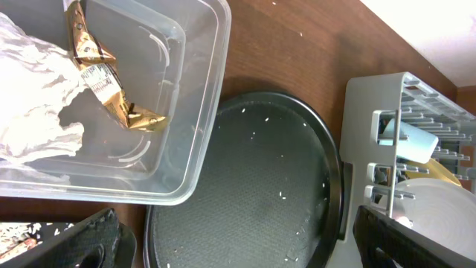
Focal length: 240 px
Aligning the TCP with the gold wrapper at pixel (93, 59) requires a shift to the left.
The side of the gripper that the white napkin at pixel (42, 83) is on is the left.
The up/down offset of the gold wrapper from the tool axis, in the tool frame, is 38 millimeters up.
